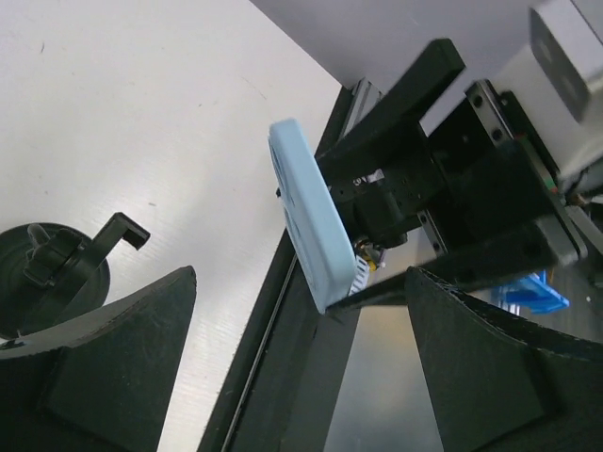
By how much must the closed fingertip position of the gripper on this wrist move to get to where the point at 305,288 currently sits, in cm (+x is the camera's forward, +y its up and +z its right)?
(36.9, -6.2, 0.4)

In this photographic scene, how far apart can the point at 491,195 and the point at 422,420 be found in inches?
21.20

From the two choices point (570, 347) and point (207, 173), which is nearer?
point (570, 347)

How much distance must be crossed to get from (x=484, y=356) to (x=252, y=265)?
1.357ft

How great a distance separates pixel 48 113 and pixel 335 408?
1.629 feet

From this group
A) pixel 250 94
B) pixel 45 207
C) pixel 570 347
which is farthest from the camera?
pixel 250 94

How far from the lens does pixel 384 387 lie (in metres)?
0.568

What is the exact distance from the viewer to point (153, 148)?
0.437 m

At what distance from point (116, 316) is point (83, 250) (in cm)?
11.8

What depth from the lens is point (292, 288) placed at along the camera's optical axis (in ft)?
1.667

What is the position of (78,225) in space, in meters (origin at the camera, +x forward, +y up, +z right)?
(0.376, 0.007, -0.231)

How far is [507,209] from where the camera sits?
0.179m

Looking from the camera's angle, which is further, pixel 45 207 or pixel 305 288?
pixel 305 288

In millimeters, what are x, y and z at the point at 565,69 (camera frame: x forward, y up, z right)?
(137, 61, 98)

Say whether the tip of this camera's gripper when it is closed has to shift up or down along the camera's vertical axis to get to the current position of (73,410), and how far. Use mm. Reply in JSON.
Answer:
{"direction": "down", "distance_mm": 18}

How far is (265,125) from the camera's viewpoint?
0.541m

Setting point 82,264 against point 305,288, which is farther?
point 305,288

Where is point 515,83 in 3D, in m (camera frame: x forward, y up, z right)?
(0.176, 0.071, 0.102)

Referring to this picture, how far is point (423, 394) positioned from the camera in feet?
2.014

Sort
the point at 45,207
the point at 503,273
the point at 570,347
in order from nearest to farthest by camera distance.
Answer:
the point at 570,347
the point at 503,273
the point at 45,207

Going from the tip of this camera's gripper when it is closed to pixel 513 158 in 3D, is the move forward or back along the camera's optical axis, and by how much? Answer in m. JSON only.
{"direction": "forward", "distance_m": 0.021}

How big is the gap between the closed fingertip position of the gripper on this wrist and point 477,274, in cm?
8.9

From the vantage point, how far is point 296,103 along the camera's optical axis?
58.7 centimetres

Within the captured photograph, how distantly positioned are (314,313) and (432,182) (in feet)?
1.100

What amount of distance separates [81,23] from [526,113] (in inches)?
18.61

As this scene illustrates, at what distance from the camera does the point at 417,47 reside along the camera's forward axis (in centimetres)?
61.9

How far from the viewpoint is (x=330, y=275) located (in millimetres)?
140
